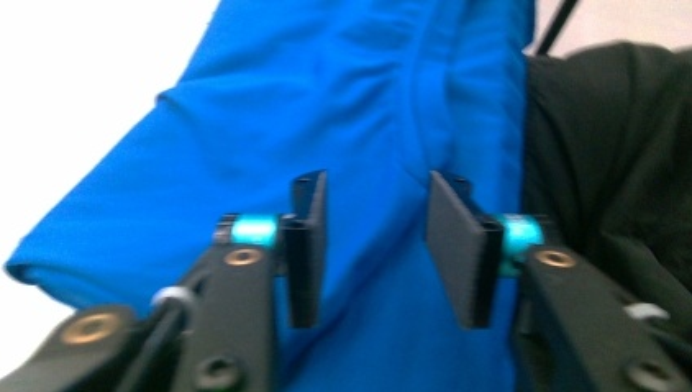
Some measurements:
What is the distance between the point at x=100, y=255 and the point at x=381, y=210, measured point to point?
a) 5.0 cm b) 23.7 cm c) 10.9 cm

c

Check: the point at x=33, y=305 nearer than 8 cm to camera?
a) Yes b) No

b

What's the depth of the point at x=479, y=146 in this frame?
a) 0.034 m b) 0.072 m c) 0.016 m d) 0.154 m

d

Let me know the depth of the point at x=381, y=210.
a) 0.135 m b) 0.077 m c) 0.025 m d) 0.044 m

a

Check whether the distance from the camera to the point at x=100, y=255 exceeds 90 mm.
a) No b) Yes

b

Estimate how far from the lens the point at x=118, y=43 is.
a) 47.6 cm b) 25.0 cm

b

